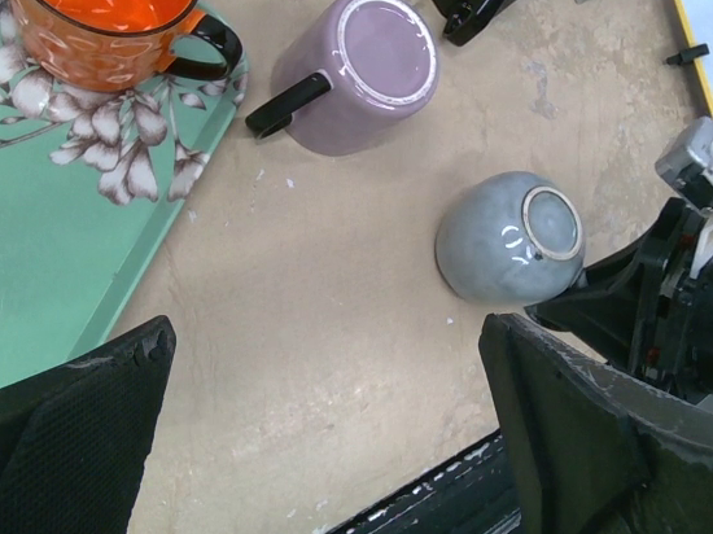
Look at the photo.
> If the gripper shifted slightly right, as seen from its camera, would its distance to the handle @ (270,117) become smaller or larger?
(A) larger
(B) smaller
(A)
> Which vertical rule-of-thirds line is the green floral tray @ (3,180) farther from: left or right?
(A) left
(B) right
(B)
